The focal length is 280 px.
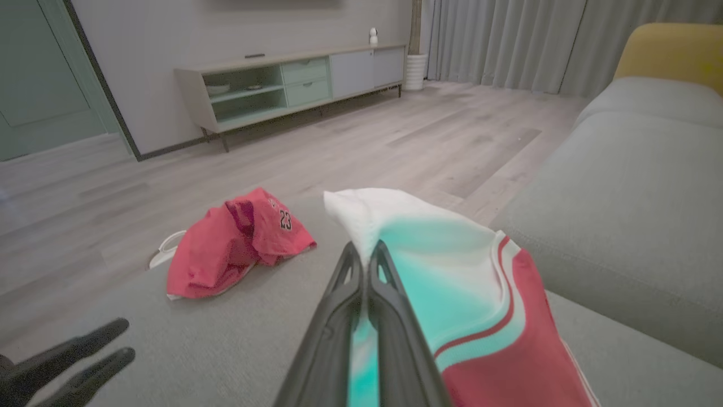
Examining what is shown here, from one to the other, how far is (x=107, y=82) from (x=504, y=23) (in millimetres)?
3657

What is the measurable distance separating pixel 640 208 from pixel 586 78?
3175mm

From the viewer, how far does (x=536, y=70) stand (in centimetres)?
299.8

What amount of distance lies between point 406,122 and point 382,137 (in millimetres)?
413

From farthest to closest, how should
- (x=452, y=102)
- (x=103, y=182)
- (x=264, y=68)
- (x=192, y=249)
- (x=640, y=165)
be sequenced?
(x=452, y=102), (x=264, y=68), (x=103, y=182), (x=640, y=165), (x=192, y=249)

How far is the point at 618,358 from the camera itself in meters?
0.284

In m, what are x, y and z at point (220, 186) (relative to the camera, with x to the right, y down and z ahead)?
(-0.774, -0.216, 1.512)

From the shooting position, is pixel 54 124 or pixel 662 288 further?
pixel 54 124

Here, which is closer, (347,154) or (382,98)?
(347,154)

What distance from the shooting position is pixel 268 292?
0.381 meters

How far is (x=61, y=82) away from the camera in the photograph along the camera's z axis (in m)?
2.100

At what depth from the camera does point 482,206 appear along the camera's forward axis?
4.026 feet

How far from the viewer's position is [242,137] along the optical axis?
2.164m

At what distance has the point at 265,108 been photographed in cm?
207.0

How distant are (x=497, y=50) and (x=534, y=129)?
176.9cm

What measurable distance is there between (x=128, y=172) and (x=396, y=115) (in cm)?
203.5

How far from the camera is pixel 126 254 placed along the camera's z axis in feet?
3.576

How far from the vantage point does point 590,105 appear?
4.585 ft

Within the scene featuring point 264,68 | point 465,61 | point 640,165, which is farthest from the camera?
point 465,61

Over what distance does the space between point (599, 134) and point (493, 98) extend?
7.488ft

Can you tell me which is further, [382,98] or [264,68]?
[382,98]

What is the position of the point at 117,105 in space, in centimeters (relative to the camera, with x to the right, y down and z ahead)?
(-149.7, -73.4, 164.5)

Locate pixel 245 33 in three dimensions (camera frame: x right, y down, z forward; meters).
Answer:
(-0.853, -1.415, 2.011)
